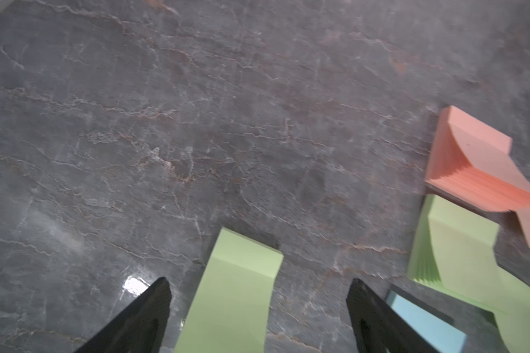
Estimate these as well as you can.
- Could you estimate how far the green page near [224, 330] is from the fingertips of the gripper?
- 49 millimetres
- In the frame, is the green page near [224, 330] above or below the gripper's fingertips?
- below
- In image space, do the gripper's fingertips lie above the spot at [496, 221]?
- no
